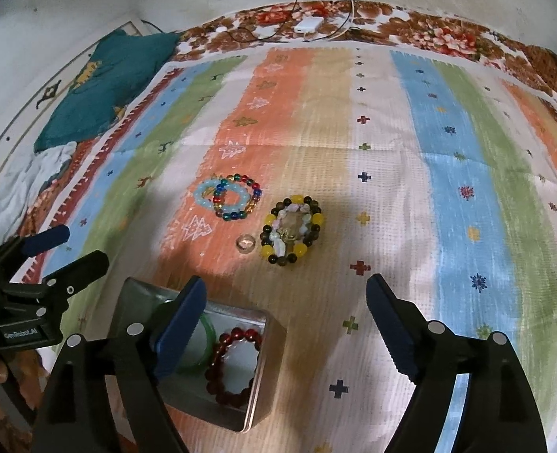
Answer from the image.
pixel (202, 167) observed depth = 33.9 centimeters.
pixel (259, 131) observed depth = 35.5 centimeters.
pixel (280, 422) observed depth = 16.0 centimeters.
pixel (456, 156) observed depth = 26.1 centimeters.
